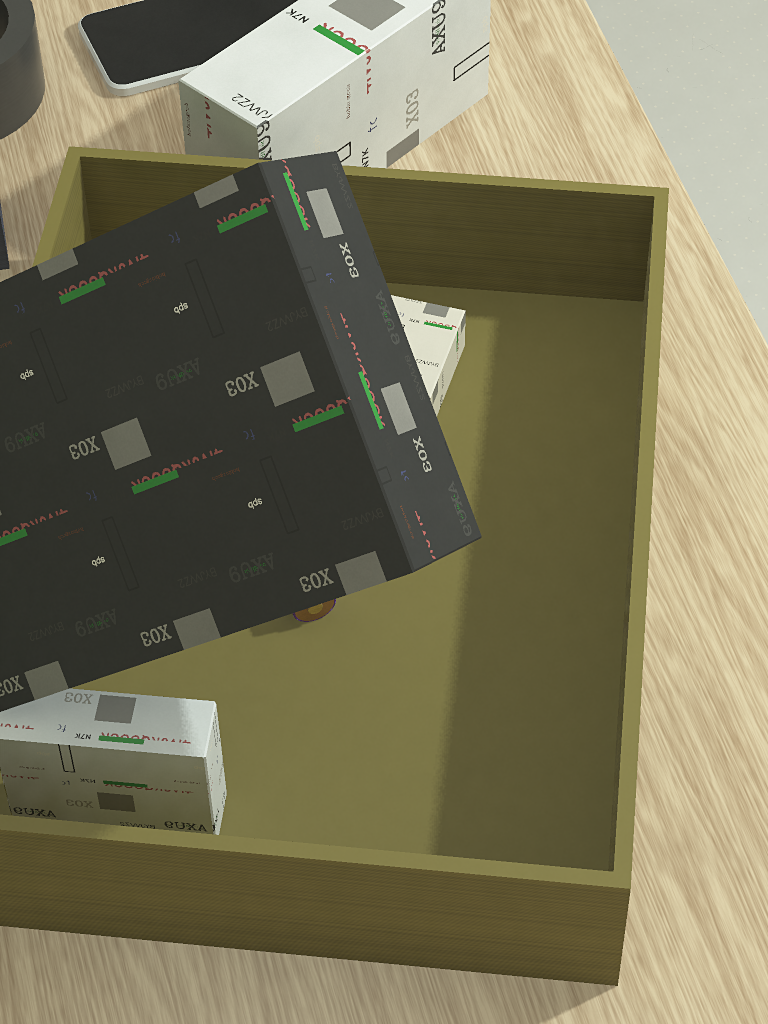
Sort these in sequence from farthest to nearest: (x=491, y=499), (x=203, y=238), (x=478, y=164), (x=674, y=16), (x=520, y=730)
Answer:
1. (x=674, y=16)
2. (x=478, y=164)
3. (x=491, y=499)
4. (x=520, y=730)
5. (x=203, y=238)

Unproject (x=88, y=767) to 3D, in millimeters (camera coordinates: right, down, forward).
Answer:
(-120, 104, 955)

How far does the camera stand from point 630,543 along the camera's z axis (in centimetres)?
105.9

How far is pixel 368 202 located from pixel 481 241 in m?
0.06

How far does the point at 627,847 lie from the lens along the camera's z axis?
2.972ft

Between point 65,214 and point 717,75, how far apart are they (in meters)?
1.38

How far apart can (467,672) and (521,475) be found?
0.12 meters

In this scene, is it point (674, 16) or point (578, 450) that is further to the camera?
point (674, 16)

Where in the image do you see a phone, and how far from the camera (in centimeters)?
(166, 38), 133.7 centimeters

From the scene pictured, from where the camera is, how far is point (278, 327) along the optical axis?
0.85 metres

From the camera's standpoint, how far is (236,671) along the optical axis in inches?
41.42

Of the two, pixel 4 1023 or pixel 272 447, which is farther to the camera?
pixel 4 1023

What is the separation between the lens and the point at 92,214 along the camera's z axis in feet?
3.94

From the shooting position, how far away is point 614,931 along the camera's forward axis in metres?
0.92

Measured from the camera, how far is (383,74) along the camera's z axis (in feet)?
4.01

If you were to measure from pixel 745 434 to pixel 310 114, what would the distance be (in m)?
0.27

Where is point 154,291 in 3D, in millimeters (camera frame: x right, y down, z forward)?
(-86, -82, 873)

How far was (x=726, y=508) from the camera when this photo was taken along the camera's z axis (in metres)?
1.11
